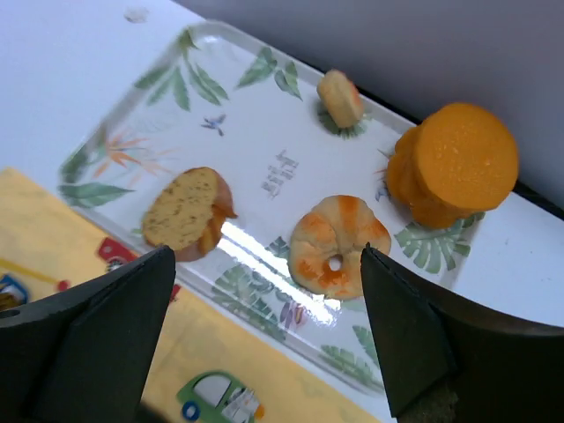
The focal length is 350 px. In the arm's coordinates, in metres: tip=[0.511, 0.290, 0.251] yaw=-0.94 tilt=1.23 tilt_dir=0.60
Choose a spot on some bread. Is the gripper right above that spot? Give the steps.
Bread: at (185, 219)
Where the gripper would land: (260, 304)
Gap right in the picture ≈ -0.079 m
Gap up in the picture ≈ 0.080 m
Picture right, in the arm's axes = (cos(yaw), sin(yaw)) = (cos(-0.94), sin(-0.94)) = (0.590, -0.808)
Picture up, in the arm's axes = (-sin(yaw), cos(yaw)) = (0.808, 0.590)
Move = gap right * picture right + gap up * picture up = -0.079 * (0.590, -0.808) + 0.080 * (0.808, 0.590) = (0.018, 0.111) m
Goal = tip + move = (0.511, 0.290) + (0.018, 0.111) = (0.529, 0.401) m
Distance to move = sqrt(0.018^2 + 0.111^2) = 0.112 m
Lined up (within 0.02 m)? 0.112 >= 0.02, so no
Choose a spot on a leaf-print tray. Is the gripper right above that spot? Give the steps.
Leaf-print tray: at (224, 103)
Where the gripper would land: (260, 304)
Gap right in the picture ≈ -0.049 m
Gap up in the picture ≈ 0.234 m
Picture right, in the arm's axes = (cos(yaw), sin(yaw)) = (cos(-0.94), sin(-0.94)) = (0.590, -0.808)
Picture up, in the arm's axes = (-sin(yaw), cos(yaw)) = (0.808, 0.590)
Move = gap right * picture right + gap up * picture up = -0.049 * (0.590, -0.808) + 0.234 * (0.808, 0.590) = (0.160, 0.178) m
Goal = tip + move = (0.511, 0.290) + (0.160, 0.178) = (0.671, 0.468) m
Distance to move = sqrt(0.160^2 + 0.178^2) = 0.239 m
Lined up (within 0.02 m)? 0.239 >= 0.02, so no
